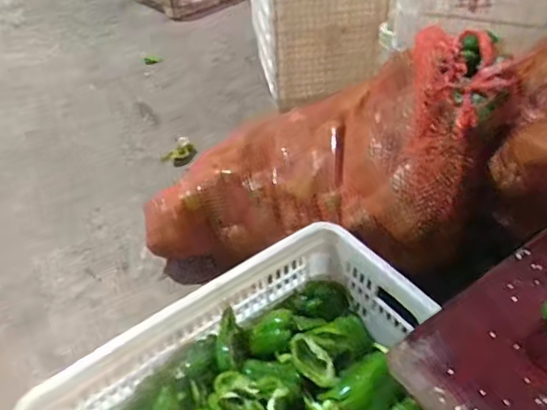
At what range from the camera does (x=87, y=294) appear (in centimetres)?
107.9

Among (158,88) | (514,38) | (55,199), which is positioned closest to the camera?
(514,38)

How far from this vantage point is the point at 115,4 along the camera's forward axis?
77.11 inches

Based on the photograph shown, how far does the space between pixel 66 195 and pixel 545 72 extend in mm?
1045

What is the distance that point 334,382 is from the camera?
71.6 centimetres

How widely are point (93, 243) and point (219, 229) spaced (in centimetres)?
33.5

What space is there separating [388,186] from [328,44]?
2.151ft

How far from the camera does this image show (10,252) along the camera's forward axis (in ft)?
3.735

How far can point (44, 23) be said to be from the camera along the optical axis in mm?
1944

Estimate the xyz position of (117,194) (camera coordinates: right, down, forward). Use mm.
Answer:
(-375, -25, 1245)

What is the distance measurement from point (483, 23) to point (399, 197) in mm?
488

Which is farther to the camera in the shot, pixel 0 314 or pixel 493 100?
pixel 0 314

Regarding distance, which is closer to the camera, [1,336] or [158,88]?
[1,336]

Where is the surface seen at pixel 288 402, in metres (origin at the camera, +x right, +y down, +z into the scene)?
(0.020, 0.261, 0.663)

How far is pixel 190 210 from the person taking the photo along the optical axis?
0.993 m

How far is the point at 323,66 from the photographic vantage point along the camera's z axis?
4.330 ft

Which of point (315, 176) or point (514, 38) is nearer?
point (315, 176)

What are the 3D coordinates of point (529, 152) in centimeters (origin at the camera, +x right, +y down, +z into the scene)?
(38.9, -8.0, 75.5)

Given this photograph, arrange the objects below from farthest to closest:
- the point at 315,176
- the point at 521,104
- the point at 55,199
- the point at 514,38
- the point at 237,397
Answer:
1. the point at 55,199
2. the point at 514,38
3. the point at 315,176
4. the point at 521,104
5. the point at 237,397

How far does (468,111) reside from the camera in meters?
0.693

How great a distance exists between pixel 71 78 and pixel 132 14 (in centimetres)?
39.8

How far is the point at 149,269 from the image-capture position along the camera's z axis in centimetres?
109.1

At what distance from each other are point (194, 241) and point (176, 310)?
0.291 meters
